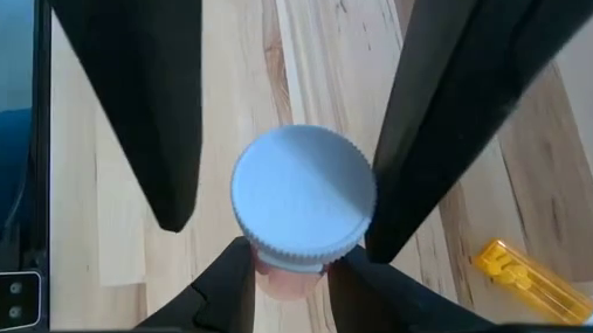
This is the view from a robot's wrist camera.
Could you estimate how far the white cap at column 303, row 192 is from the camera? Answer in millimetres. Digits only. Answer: 69
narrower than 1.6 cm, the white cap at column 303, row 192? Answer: No
